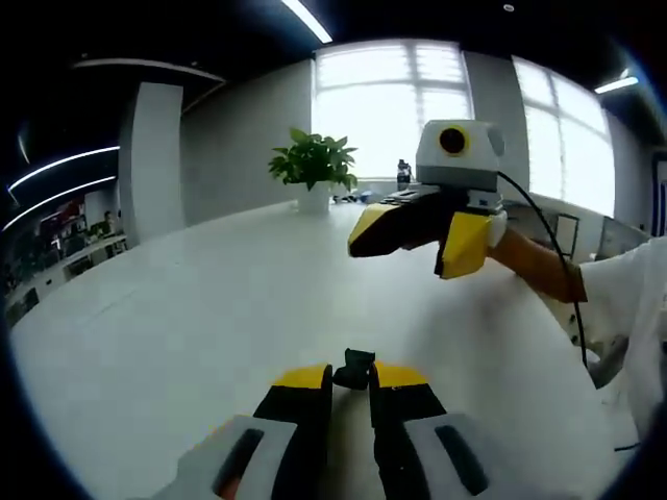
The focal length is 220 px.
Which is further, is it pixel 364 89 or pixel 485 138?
pixel 364 89

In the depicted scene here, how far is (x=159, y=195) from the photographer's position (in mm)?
1817

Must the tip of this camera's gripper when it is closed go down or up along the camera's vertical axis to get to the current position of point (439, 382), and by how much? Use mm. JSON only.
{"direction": "down", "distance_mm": 28}

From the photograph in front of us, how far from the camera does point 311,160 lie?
0.765 meters

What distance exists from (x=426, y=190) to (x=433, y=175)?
0.022m

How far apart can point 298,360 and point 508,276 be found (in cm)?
29.5

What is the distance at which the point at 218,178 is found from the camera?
8.685ft

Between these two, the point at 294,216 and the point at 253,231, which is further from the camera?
the point at 294,216

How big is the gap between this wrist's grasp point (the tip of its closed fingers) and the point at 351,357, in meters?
0.012

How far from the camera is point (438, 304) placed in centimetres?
20.9

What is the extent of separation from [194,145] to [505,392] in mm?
4048

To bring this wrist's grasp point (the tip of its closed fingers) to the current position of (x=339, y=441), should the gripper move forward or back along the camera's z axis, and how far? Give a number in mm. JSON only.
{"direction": "back", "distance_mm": 36}

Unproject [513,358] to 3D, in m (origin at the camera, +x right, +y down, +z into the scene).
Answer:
(0.132, 0.075, 0.122)

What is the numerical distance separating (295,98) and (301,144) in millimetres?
1883

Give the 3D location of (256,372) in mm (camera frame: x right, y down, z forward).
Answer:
(-62, 78, 135)

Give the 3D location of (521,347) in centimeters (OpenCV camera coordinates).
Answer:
(15.0, 7.1, 13.0)

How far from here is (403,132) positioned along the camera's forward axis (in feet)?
6.227

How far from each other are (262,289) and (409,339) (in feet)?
0.592

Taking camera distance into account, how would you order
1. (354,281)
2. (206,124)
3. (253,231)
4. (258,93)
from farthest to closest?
(206,124), (258,93), (253,231), (354,281)

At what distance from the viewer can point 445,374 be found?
0.413 ft

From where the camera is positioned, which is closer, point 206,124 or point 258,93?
point 258,93

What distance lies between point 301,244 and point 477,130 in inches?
14.57

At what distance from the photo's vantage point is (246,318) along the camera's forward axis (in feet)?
0.653

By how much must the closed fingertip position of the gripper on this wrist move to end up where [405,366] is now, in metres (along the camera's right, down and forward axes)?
(0.046, 0.022, 0.014)

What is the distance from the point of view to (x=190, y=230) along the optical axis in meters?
0.727

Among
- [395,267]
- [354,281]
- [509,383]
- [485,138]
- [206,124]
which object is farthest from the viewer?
[206,124]

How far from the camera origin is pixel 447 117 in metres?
1.690
